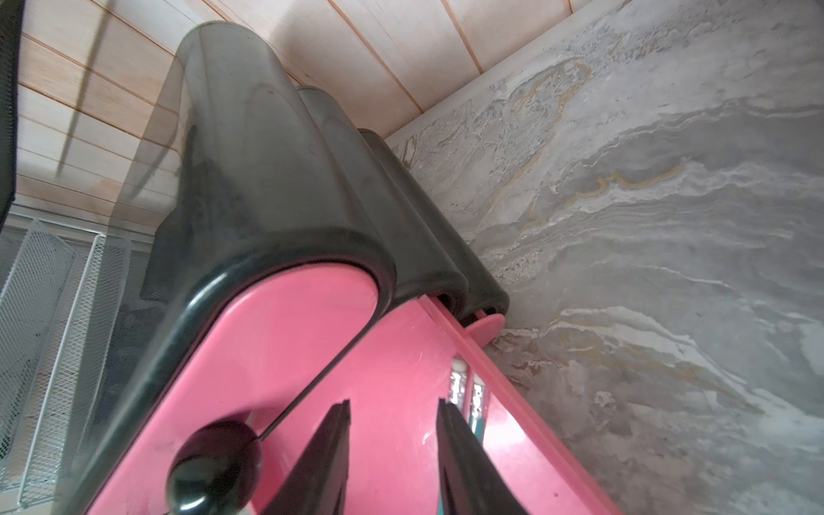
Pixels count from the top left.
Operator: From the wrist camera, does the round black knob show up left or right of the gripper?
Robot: I'd say left.
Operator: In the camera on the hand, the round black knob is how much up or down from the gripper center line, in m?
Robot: Nudge it 0.019 metres down.
